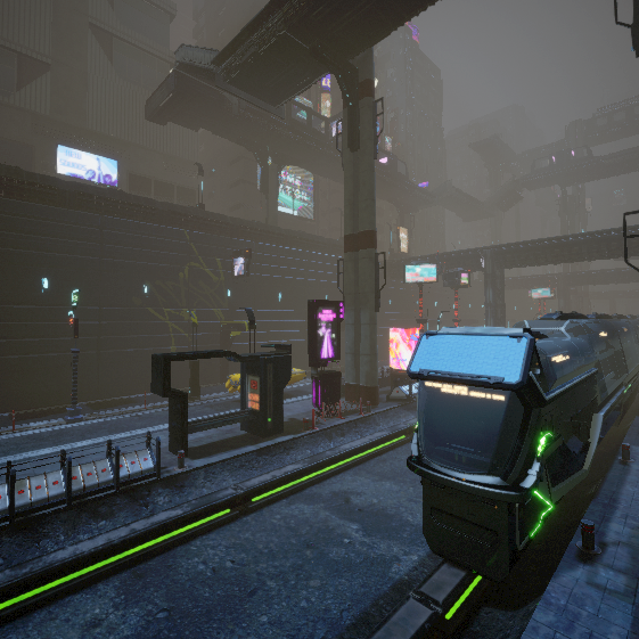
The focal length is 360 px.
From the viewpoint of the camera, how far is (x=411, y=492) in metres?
13.2

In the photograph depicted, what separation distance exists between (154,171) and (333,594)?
143 feet

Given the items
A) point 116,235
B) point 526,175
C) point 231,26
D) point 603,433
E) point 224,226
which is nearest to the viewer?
point 603,433

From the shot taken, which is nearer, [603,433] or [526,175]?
[603,433]

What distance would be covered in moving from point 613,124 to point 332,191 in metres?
59.4

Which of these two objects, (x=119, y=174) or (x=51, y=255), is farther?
(x=119, y=174)

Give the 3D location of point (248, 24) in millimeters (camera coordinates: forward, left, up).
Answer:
(18983, 3813, 15957)

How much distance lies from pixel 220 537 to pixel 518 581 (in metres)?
7.61

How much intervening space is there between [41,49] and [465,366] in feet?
153

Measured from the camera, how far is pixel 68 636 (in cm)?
740

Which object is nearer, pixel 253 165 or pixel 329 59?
pixel 329 59

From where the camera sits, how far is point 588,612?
647 centimetres

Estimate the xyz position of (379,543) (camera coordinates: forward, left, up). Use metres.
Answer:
(10.24, -1.65, -6.10)

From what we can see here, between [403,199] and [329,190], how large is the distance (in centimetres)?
1138

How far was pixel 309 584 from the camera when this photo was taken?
872 centimetres

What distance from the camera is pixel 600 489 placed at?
10955 millimetres

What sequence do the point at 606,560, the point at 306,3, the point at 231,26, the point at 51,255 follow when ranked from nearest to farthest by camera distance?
the point at 606,560 < the point at 306,3 < the point at 51,255 < the point at 231,26

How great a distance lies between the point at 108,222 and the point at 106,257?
7.63ft

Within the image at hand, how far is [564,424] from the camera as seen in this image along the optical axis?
8.85 metres

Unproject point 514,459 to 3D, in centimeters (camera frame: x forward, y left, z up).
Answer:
(735, -386, -276)

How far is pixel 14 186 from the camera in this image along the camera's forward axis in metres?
21.0

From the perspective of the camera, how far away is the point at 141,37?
39.3 m

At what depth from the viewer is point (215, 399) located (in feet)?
77.2
